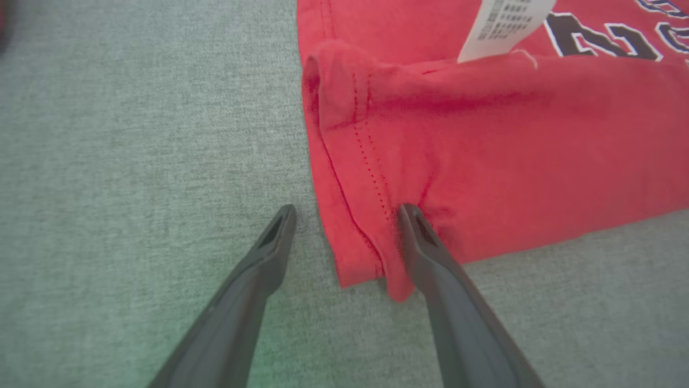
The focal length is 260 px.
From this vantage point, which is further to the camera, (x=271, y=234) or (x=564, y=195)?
(x=564, y=195)

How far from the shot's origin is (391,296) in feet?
0.314

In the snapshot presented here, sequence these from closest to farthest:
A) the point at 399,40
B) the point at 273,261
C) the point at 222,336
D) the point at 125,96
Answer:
the point at 222,336
the point at 273,261
the point at 125,96
the point at 399,40

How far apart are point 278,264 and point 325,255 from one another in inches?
0.84

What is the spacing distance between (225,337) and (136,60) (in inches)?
5.05

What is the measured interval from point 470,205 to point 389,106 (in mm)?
54

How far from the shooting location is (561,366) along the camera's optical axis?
101 mm

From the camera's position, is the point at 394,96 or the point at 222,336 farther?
the point at 394,96

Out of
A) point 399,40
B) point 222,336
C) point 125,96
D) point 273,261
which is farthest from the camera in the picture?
point 399,40

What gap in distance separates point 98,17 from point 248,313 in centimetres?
16.4

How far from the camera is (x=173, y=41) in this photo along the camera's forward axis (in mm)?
118

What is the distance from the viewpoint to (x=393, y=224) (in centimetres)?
10.3

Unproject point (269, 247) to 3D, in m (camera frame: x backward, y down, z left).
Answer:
(-0.083, 0.013, 0.024)

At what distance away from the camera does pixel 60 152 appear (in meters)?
0.096

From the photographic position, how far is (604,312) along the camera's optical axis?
0.109 metres

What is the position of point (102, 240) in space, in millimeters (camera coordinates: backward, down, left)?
(-90, 13, 88)

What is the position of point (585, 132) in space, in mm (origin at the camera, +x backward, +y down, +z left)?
(-126, -36, -119)

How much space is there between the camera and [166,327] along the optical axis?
86 millimetres

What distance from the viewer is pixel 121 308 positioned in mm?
86

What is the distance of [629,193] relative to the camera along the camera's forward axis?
12.3 centimetres

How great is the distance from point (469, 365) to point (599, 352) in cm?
9.6

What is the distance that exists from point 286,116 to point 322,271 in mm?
66

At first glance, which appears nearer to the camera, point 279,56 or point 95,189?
point 95,189
